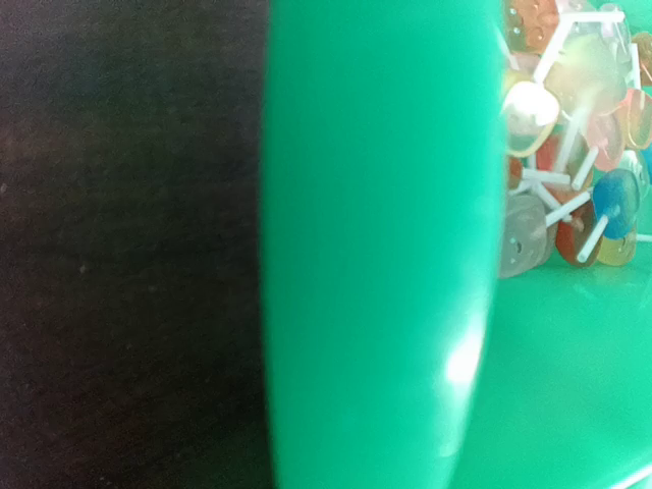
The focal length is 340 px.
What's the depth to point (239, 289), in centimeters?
The camera is 9.4 cm from point (239, 289).
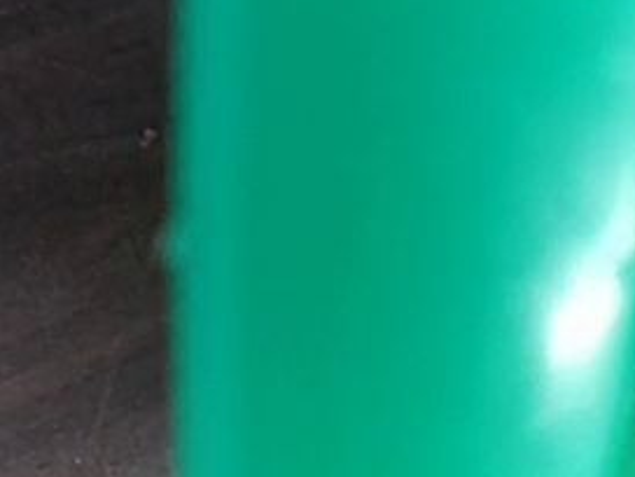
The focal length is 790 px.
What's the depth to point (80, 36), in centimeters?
The camera is 16.1 cm from point (80, 36).
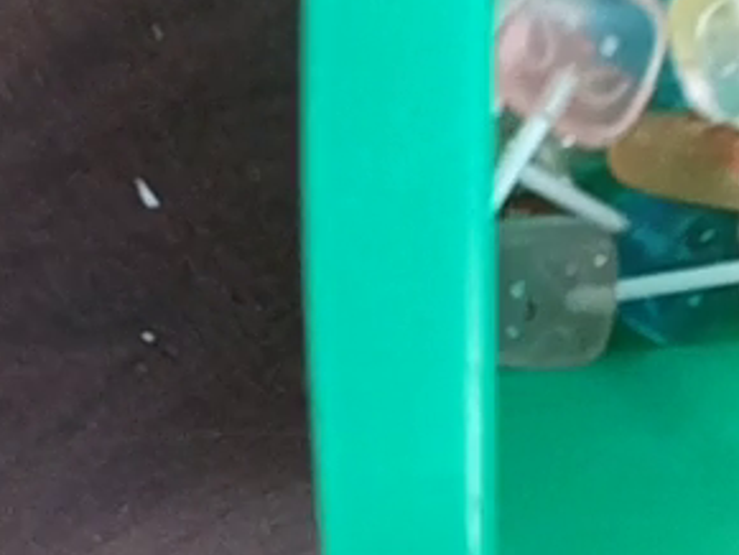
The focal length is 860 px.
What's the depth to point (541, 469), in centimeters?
The camera is 7.9 cm from point (541, 469).
